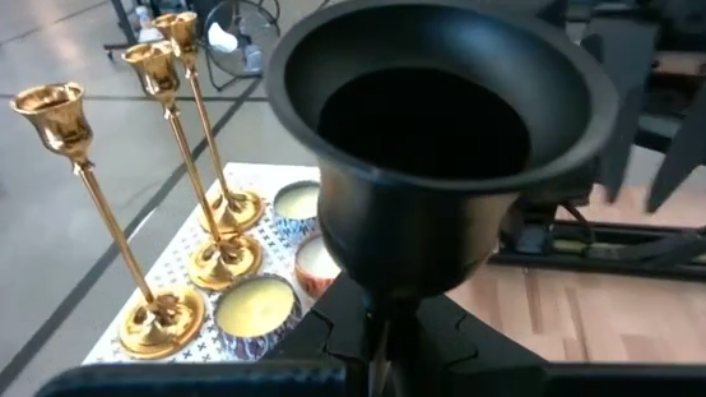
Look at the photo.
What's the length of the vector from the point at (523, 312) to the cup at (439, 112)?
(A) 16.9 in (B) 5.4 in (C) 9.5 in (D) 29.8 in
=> A
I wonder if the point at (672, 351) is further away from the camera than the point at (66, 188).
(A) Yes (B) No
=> B
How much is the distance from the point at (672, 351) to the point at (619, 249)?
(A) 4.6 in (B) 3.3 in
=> A
